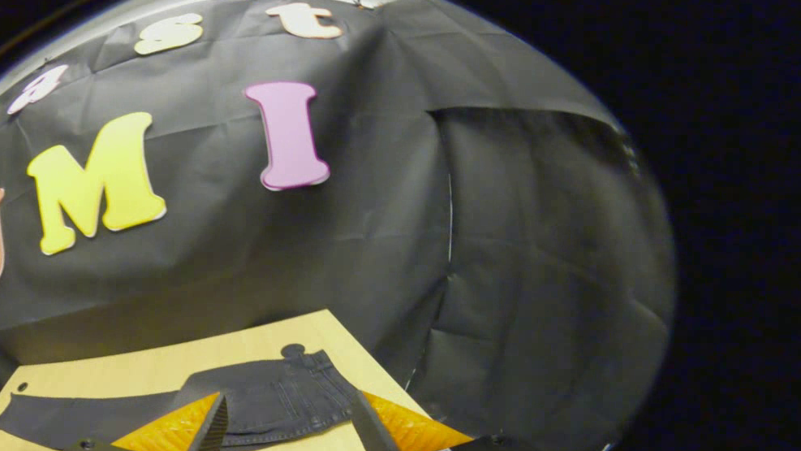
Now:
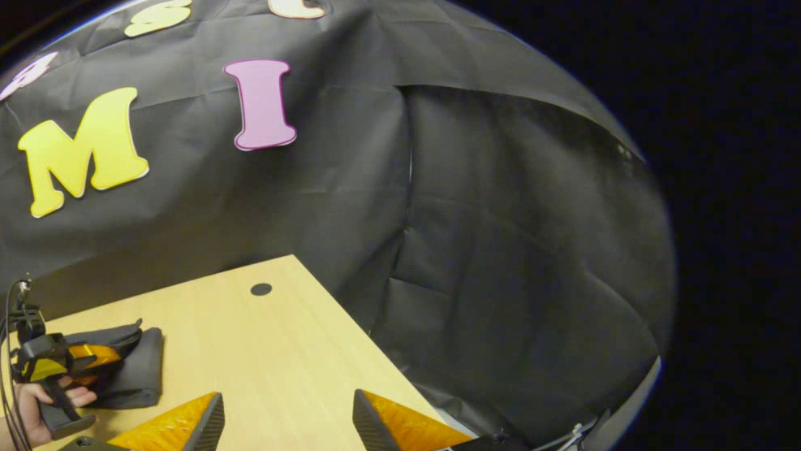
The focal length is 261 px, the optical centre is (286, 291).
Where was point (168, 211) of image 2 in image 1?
[188, 258]
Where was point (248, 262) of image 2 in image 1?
[278, 318]
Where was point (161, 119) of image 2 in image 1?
[179, 150]
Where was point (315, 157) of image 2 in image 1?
[350, 197]
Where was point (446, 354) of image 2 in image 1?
[490, 404]
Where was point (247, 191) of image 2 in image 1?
[278, 237]
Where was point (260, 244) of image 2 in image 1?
[292, 298]
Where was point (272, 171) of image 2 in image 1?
[305, 214]
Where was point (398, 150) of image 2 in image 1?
[435, 187]
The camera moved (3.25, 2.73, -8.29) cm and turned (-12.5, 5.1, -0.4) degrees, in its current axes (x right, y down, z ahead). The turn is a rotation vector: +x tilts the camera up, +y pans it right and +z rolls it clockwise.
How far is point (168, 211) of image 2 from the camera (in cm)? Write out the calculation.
Match in image 1: (188, 258)
Lens distortion: too large to triangulate
Depth ≈ 57.6 cm
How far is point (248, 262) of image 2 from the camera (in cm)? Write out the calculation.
Match in image 1: (278, 318)
Lens distortion: small
Corrected for the turn = (278, 318) rotated by (12.5, -5.1, 0.4) degrees = (255, 261)
Parallax in x = 255 − 248 = 7 px, too small to triangulate
Depth ≈ 73.1 cm
